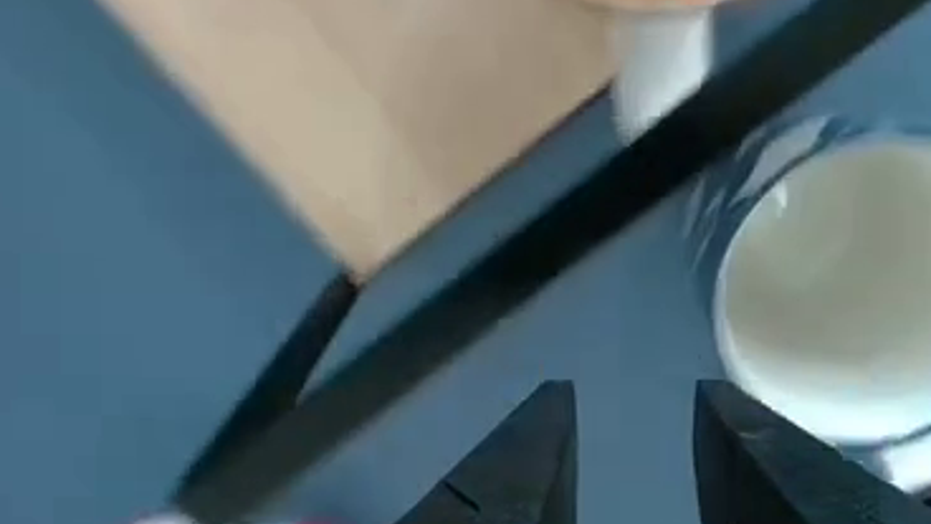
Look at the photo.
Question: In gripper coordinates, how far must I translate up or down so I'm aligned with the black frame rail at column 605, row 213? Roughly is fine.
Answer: Down by 3 cm.

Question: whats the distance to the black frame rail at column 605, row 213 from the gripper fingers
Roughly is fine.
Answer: Around 22 cm.

